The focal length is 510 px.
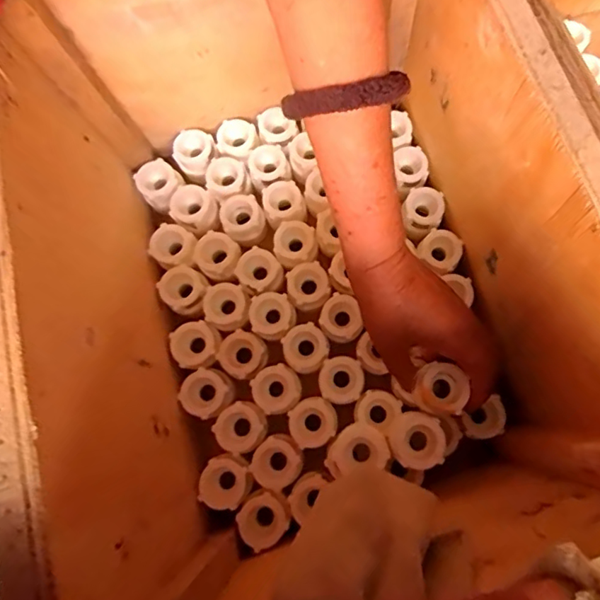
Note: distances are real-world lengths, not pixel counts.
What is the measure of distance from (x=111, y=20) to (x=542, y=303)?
1.135 feet

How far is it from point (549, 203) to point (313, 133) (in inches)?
5.72

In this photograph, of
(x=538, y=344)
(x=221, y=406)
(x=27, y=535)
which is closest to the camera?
(x=27, y=535)

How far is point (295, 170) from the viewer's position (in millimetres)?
491

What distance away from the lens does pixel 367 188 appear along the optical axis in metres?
0.315

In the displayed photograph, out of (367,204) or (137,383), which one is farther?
(137,383)

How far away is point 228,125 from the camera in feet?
1.600

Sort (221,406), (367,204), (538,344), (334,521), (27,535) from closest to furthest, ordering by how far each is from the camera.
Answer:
(27,535) → (334,521) → (367,204) → (538,344) → (221,406)

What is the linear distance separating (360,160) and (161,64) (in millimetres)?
196

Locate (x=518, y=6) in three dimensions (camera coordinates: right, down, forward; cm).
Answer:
(12.2, -16.4, 25.8)

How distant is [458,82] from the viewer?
34.2 centimetres

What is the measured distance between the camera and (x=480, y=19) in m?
0.276

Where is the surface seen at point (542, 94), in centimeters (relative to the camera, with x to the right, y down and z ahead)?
(12.7, -10.8, 24.7)

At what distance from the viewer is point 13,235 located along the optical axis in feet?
0.849

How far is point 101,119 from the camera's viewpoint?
40.4 cm

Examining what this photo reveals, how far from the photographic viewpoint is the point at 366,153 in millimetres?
302

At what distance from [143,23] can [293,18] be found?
0.145 m

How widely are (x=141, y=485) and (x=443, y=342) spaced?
20.7cm

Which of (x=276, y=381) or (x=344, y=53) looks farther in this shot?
(x=276, y=381)

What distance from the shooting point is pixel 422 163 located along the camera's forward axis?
0.466 m

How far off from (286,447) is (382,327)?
0.132m

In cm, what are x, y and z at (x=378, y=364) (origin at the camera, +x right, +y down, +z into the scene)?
(6.8, 5.3, 43.9)

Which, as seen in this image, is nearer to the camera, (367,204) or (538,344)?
(367,204)
